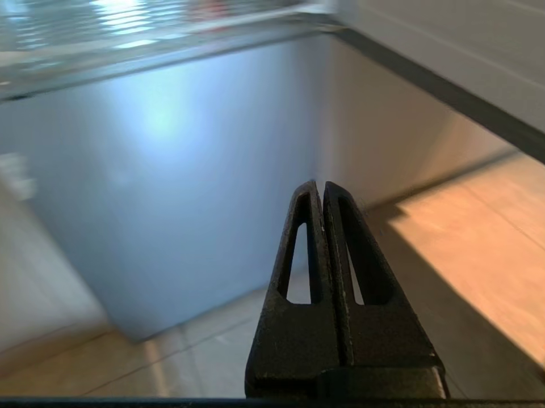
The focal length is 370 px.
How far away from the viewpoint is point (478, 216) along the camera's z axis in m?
1.31

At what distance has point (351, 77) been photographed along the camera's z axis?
79.4 centimetres

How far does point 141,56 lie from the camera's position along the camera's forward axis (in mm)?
429

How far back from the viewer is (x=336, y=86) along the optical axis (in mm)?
781

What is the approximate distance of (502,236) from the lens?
124.9 cm

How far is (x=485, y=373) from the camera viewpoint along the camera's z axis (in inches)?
37.62

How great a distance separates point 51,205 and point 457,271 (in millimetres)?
1132

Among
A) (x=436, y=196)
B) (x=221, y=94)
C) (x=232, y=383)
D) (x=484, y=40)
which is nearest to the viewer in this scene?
(x=484, y=40)

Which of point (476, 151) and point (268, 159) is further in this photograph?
point (476, 151)

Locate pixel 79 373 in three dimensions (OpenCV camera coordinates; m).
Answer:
(-0.526, 0.461, 1.021)

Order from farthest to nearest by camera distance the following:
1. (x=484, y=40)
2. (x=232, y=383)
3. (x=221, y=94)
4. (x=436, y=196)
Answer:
(x=436, y=196) > (x=232, y=383) > (x=221, y=94) > (x=484, y=40)

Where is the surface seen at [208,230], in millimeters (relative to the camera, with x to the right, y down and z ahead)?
(-154, 62, 886)

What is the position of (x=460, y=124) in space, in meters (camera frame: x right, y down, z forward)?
(0.605, -0.259, 1.164)

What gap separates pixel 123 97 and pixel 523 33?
0.55m

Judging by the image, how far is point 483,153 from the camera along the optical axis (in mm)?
1340

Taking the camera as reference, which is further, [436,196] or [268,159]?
[436,196]

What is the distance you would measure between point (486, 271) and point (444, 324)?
256 millimetres

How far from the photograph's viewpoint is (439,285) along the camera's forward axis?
114.2cm

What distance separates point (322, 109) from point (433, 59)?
0.39m

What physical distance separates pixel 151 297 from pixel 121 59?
2.249 ft

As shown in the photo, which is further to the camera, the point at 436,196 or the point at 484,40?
the point at 436,196

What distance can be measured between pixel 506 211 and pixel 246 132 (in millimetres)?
1087

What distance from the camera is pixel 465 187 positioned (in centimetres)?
140.4
